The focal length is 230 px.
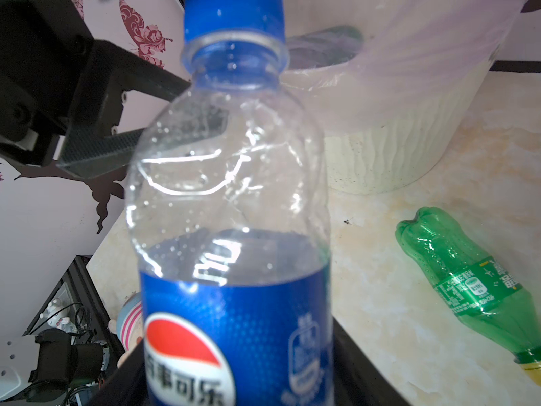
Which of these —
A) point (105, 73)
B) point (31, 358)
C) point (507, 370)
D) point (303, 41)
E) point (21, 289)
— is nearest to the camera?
point (105, 73)

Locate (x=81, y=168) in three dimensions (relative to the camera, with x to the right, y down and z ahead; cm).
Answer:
(-9.2, -1.6, 10.1)

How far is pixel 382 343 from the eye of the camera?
301 mm

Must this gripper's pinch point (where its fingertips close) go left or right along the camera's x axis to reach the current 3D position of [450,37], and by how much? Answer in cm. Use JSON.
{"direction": "right", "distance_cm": 12.2}

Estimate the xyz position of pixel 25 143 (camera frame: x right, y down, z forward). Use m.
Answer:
(-0.102, -0.023, 0.083)

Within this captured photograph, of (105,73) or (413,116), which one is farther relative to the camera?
(413,116)

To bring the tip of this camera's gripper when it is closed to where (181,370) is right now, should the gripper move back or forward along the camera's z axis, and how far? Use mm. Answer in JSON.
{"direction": "back", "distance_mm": 50}

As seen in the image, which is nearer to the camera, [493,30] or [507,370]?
[493,30]

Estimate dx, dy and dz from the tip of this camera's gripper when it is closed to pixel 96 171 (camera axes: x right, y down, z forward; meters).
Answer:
(-0.076, -0.062, 0.010)

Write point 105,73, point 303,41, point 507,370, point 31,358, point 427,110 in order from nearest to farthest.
1. point 105,73
2. point 303,41
3. point 427,110
4. point 507,370
5. point 31,358

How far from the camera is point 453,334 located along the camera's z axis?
28.4cm

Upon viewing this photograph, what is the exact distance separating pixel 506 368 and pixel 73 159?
403mm

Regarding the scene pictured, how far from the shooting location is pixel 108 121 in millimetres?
108

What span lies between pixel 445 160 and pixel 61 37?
0.427 meters

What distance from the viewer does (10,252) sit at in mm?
491

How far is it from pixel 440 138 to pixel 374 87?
6.21 inches

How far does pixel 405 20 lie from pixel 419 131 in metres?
0.131

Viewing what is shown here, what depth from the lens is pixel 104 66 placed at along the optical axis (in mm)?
108

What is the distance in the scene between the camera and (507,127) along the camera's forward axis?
0.338 m

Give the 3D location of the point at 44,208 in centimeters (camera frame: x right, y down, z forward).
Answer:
(-57.1, 1.5, 51.2)

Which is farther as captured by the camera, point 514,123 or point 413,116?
point 514,123

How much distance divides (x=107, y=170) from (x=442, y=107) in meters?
0.268

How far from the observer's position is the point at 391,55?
0.492ft

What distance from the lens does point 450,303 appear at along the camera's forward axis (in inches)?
10.27

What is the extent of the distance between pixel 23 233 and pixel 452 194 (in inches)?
34.15

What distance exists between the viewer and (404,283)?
315mm

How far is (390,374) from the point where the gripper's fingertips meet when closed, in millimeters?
280
